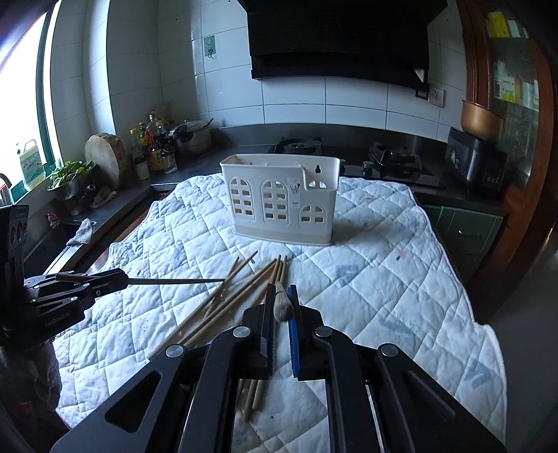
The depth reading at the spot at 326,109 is 949 millimeters.
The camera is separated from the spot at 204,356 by 68 millimeters.
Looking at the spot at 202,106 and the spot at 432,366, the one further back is the spot at 202,106.
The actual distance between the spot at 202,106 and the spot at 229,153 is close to 396 millimeters.
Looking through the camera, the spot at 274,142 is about 1087 millimeters away.
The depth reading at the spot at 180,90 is 973 millimeters.
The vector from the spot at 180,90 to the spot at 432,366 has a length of 1524 millimeters.
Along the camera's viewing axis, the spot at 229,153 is 1008 millimeters out.
